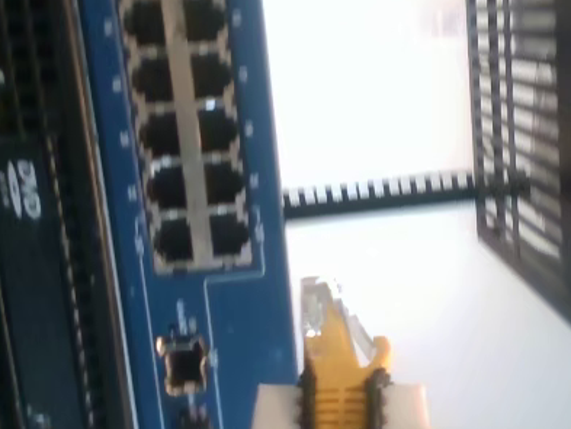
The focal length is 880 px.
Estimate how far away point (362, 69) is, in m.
2.582
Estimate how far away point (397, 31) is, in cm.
259.0
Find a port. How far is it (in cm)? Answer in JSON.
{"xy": [227, 230], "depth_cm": 23.5}
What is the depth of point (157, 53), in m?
0.222
